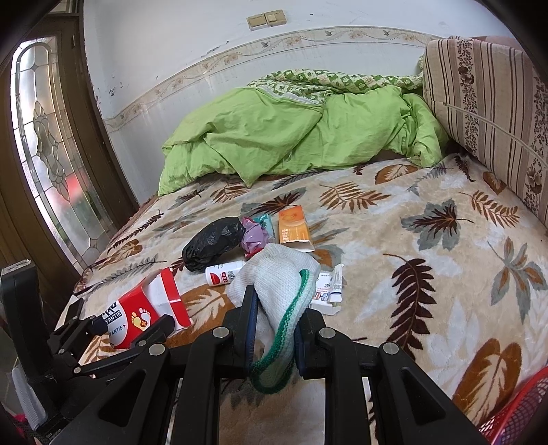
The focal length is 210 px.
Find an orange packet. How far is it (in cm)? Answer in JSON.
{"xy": [294, 229], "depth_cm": 34.3}
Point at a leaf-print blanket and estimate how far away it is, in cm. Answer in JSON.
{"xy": [442, 254], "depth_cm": 22.5}
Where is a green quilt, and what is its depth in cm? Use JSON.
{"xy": [294, 121], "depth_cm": 58.4}
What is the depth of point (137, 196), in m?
1.076
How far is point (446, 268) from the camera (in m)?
0.204
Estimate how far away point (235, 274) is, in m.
0.295
